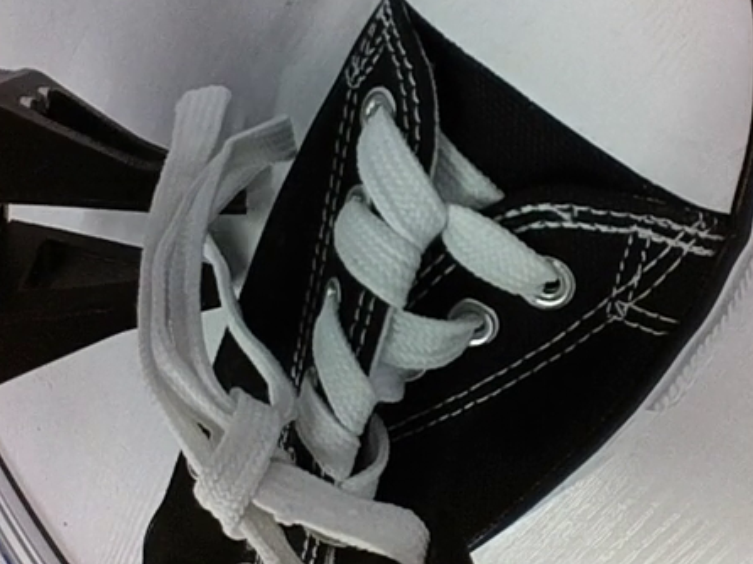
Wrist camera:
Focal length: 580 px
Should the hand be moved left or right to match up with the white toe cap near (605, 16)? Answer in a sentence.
To line up with the white toe cap near (605, 16), the gripper must shift right.
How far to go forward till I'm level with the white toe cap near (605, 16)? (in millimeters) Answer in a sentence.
The approach depth from the fingertips to the white toe cap near (605, 16) is about 23 millimeters.
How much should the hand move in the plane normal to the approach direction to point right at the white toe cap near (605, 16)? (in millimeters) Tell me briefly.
Shift 24 millimeters to the right and 82 millimeters up.
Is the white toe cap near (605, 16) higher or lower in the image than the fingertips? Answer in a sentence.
In the image, the white toe cap near (605, 16) appears higher than the fingertips.
